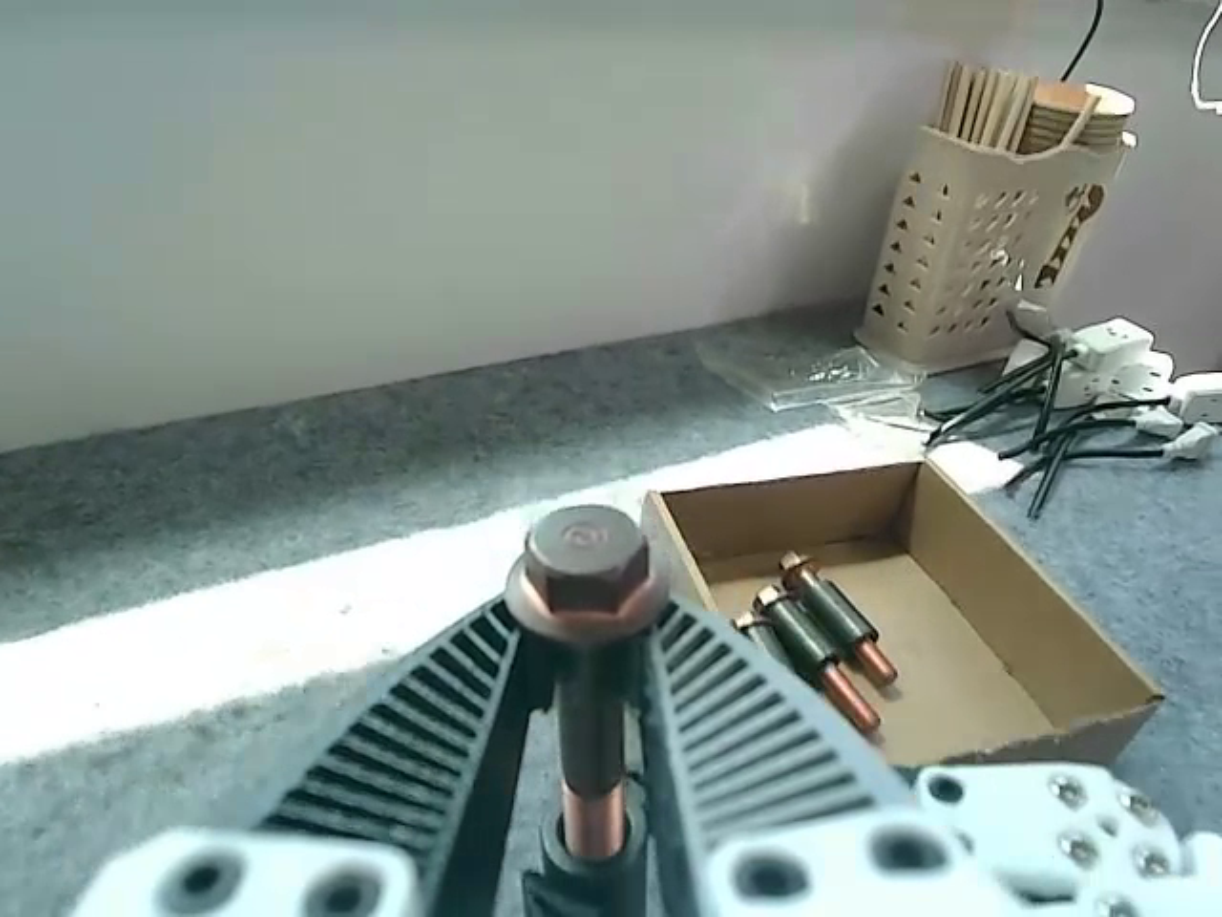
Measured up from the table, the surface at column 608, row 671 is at 19.5 cm.
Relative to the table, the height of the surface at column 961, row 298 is 5.4 cm.
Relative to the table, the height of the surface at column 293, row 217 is 10.5 cm.
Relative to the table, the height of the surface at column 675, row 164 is 11.9 cm.
